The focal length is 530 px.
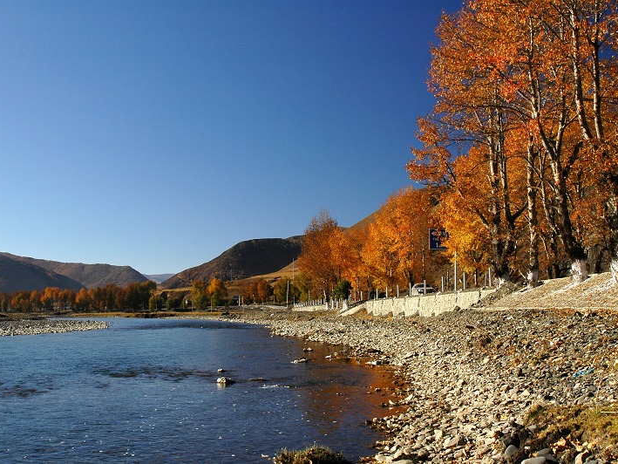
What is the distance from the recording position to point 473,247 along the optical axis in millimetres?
36696

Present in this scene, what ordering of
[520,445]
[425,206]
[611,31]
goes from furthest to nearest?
1. [425,206]
2. [611,31]
3. [520,445]

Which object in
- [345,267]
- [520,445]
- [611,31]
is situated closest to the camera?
[520,445]

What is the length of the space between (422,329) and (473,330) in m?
10.9

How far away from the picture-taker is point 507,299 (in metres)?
29.1

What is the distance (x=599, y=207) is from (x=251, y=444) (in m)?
15.5

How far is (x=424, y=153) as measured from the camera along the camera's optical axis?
27588 millimetres

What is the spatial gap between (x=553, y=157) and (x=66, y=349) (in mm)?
47295

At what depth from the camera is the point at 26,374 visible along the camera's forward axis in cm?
3232

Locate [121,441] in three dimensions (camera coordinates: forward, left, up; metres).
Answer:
(16.08, 5.75, -6.43)

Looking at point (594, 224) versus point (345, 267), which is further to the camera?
point (345, 267)

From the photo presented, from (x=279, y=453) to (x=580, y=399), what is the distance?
7.43 m

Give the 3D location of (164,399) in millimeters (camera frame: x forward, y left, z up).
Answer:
(22804, 6288, -7255)

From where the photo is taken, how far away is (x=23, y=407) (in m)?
21.7

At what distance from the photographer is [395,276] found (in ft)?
220

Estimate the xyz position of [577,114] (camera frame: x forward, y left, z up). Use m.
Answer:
(20.04, -10.14, 4.43)

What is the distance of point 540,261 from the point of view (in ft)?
116

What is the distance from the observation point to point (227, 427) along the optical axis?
17276 millimetres

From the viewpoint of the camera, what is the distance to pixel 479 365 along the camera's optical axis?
1896cm

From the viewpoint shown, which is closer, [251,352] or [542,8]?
[542,8]

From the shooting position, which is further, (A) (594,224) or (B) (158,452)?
(A) (594,224)

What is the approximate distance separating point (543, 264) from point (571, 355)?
2411 centimetres

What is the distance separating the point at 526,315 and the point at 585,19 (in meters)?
11.5
